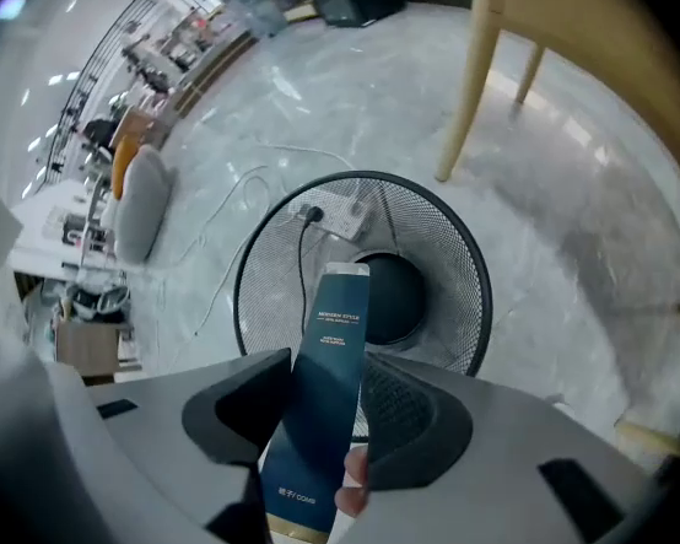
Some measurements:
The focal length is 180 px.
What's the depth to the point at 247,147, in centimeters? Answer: I'd estimate 64.5 cm.
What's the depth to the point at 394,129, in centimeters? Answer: I'd estimate 41.0 cm.
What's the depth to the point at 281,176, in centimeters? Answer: I'd estimate 53.4 cm.
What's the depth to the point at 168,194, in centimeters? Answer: I'd estimate 96.5 cm.
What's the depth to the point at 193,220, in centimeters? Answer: I'd estimate 73.6 cm.
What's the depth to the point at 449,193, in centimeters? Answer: I'd estimate 34.9 cm.
